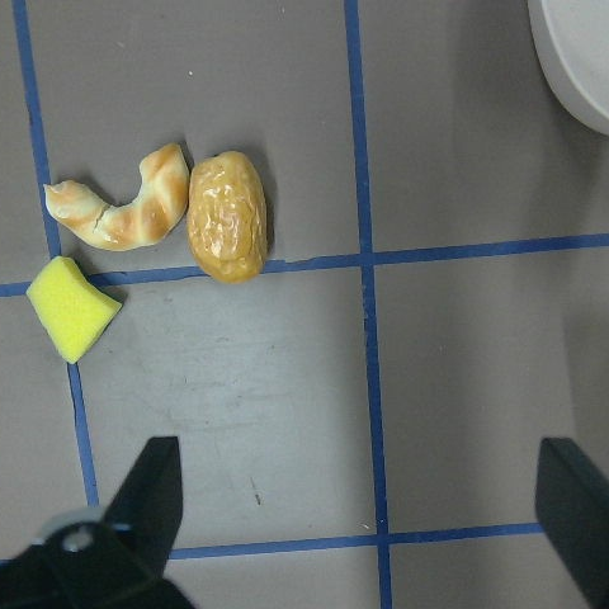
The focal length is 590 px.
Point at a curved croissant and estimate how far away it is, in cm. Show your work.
Position in the image: (141, 222)
Endpoints: (65, 226), (186, 186)
Size in the image = sqrt((186 - 65)^2 + (226 - 186)^2) = 127 px
Actual size ≈ 9.1 cm
Distance = focal length * actual size / size in the image = 590 * 9.1 / 127 = 42.3 cm
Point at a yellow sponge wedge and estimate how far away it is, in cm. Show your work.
Position in the image: (75, 311)
Endpoints: (35, 279), (98, 337)
Size in the image = sqrt((98 - 35)^2 + (337 - 279)^2) = 86 px
Actual size ≈ 6.2 cm
Distance = focal length * actual size / size in the image = 590 * 6.2 / 86 = 42.5 cm
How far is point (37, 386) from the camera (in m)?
0.460
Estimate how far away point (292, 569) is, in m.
0.477
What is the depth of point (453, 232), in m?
0.446
